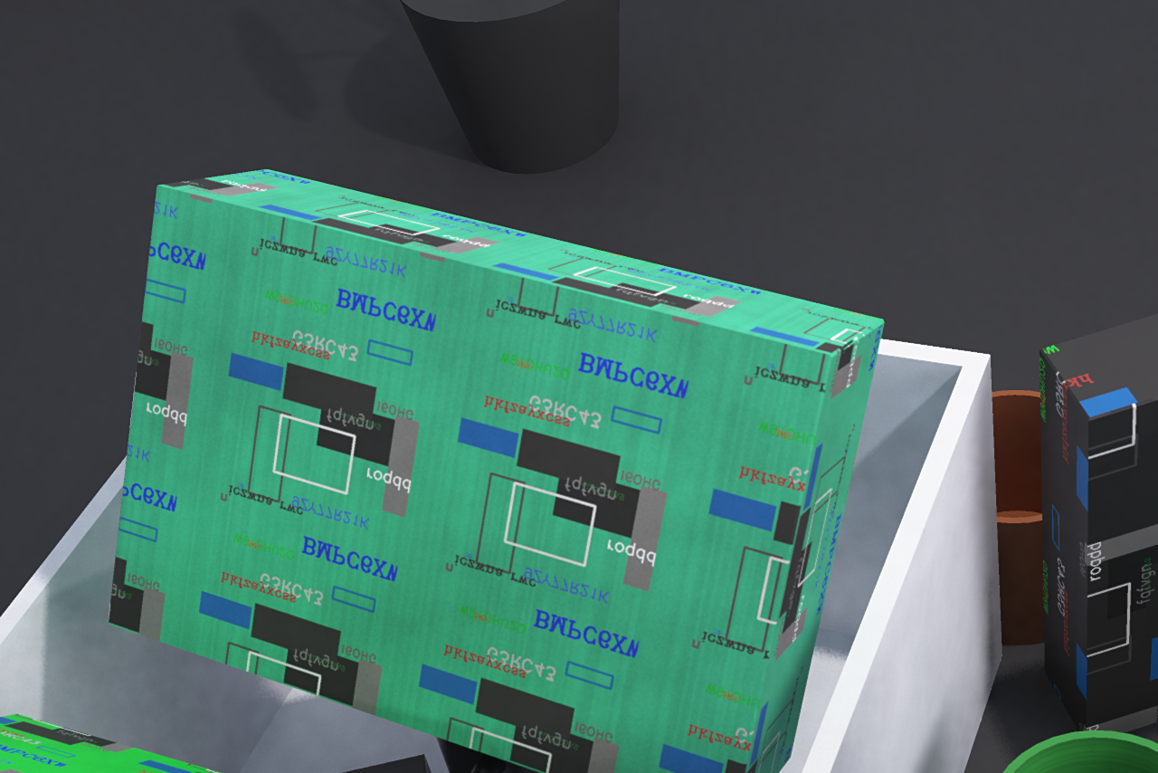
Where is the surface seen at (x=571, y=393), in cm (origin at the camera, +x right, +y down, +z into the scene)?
(-0.2, 0.2, 56.7)

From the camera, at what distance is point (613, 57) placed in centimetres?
108.4

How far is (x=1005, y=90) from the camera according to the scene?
1086mm

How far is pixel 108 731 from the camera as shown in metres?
0.726

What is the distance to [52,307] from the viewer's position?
3.586ft

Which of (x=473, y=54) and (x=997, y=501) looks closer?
(x=997, y=501)

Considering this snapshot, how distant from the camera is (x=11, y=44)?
4.362ft

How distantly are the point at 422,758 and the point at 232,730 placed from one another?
0.091 meters

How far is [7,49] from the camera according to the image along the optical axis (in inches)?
52.19

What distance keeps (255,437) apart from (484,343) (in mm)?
89

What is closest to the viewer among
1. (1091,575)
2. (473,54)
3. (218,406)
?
(218,406)

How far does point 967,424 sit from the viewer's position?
2.182ft

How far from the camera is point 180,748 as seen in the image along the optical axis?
773 mm

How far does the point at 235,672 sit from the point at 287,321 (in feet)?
0.826

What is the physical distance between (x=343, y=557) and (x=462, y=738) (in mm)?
69

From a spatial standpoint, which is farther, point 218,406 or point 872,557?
point 872,557

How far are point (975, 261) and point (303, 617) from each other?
489 mm

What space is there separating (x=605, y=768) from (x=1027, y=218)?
515 millimetres

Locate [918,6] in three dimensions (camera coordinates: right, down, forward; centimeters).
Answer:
(20.8, -23.2, 116.6)

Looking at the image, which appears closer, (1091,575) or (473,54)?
(1091,575)

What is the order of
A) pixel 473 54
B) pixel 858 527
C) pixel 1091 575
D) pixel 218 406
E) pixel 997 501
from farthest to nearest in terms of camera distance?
pixel 473 54
pixel 997 501
pixel 858 527
pixel 1091 575
pixel 218 406

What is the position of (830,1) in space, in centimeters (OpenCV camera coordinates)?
(15.7, -24.0, 118.8)

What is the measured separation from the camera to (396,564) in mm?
601
